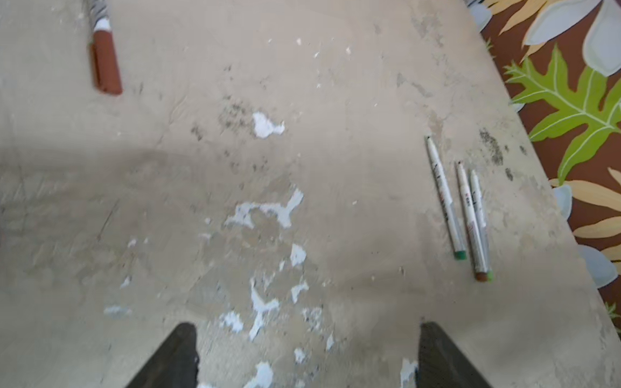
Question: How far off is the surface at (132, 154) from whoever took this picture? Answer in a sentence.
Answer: The z-distance from the camera to the surface at (132, 154) is 8.7 in.

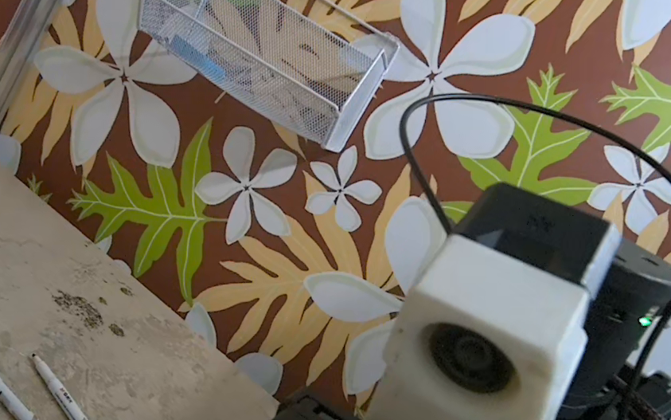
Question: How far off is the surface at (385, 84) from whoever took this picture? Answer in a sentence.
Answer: The z-distance from the camera to the surface at (385, 84) is 27.9 in.

